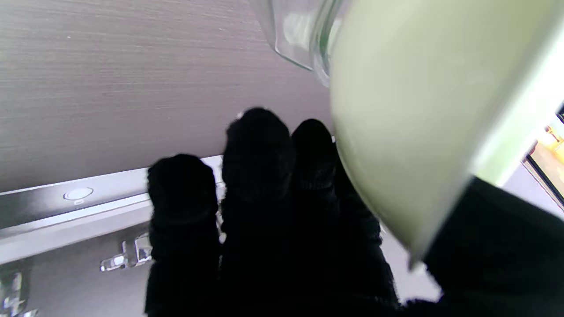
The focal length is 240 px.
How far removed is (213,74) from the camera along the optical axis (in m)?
0.270

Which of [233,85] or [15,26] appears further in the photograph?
[233,85]

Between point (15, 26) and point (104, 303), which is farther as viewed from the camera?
point (104, 303)

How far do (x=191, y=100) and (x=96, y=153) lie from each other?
14.6 centimetres

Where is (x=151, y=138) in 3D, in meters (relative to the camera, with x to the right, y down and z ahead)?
(-0.186, -0.024, 0.326)

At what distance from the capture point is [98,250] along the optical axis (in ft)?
0.999

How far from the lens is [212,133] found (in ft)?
1.231

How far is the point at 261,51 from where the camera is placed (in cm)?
26.7

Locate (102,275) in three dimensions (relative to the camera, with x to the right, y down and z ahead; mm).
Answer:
(-227, 146, 291)

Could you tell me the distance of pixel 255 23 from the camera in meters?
0.233

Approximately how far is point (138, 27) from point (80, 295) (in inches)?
11.86

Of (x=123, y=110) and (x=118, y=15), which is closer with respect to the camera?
(x=118, y=15)

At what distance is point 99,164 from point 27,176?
0.248 feet

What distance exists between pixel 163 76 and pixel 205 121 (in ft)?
0.340

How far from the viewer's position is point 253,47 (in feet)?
0.847

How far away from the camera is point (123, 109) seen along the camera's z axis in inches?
10.30

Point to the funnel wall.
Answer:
(414, 114)

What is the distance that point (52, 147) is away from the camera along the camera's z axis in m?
0.270
